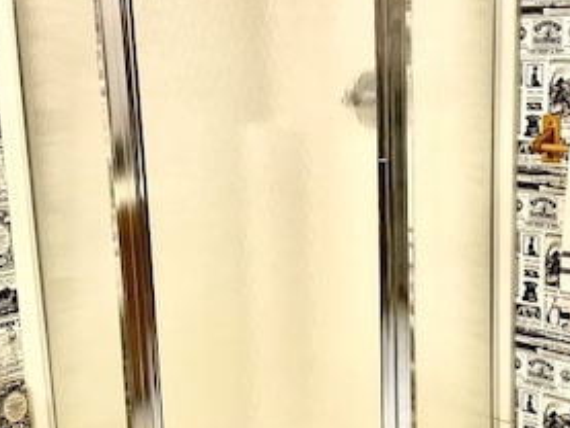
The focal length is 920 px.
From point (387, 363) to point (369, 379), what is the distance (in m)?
0.08

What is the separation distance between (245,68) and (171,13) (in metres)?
0.23

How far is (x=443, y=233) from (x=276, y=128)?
0.53 m

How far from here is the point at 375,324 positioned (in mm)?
2379

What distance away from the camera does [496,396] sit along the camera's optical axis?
8.67 feet

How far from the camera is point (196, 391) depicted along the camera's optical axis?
8.19 feet

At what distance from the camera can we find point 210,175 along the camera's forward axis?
7.99 feet

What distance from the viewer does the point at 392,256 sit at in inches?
91.0

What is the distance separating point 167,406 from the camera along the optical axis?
242 centimetres

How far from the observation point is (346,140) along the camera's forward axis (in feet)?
7.70

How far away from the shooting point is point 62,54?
94.6 inches

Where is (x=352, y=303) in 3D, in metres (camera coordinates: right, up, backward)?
(0.18, -0.24, -2.44)

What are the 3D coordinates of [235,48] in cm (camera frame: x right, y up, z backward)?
(-12, 43, -242)

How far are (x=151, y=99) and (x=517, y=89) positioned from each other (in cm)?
98

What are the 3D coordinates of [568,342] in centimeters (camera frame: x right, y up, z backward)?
(79, -36, -248)

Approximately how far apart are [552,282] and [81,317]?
1290 mm

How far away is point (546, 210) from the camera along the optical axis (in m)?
2.48

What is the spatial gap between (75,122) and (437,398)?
1.20 metres
